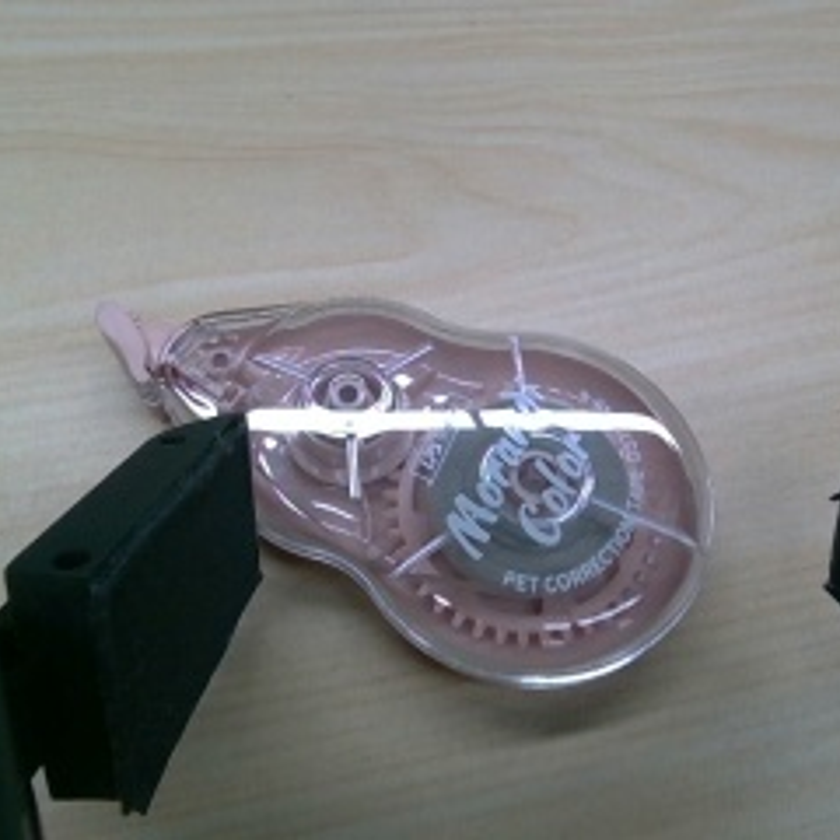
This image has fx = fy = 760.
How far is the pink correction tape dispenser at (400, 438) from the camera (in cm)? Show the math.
Physical span ≈ 4.3 cm
Edges: (368, 594), (426, 317)
Apparent span = √((426 - 368)² + (594 - 317)²) = 283 px
Distance = focal length × physical span / apparent span = 760 × 4.3 / 283 = 11.5 cm
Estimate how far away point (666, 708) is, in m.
0.107
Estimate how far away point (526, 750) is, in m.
0.102
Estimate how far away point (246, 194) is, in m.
0.142
